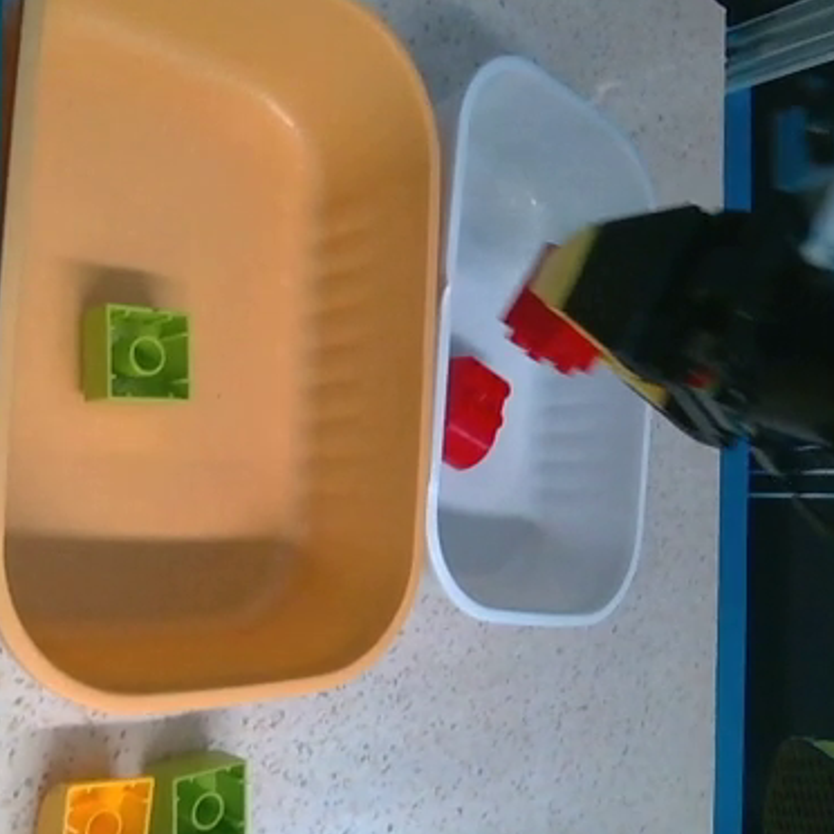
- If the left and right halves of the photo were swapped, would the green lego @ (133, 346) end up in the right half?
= yes
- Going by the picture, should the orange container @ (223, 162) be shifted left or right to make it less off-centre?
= right
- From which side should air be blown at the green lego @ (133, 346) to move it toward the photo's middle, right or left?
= left
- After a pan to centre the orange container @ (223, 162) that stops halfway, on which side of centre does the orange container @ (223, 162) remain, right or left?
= left
